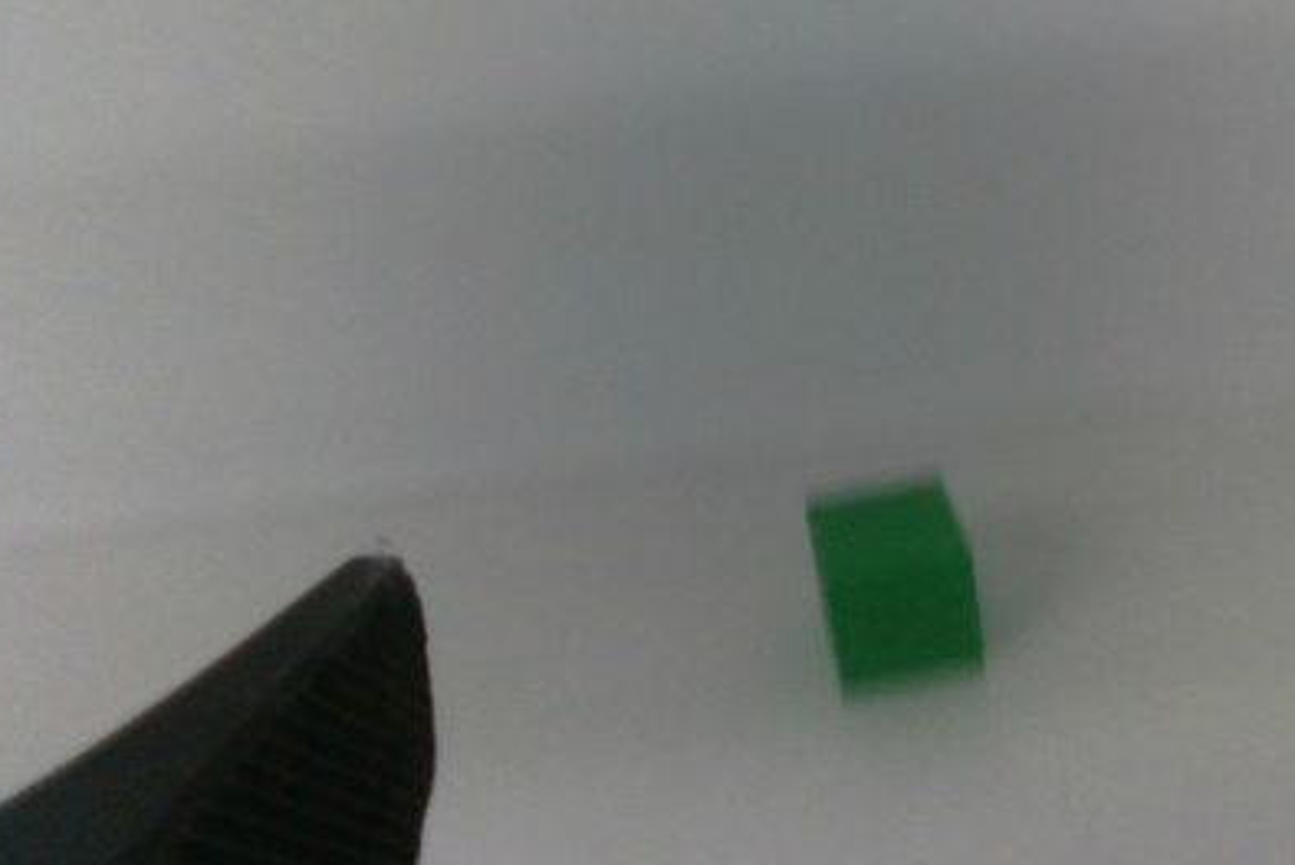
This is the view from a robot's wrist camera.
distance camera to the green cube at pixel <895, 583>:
18.7 inches.
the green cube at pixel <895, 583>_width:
1.9 inches.
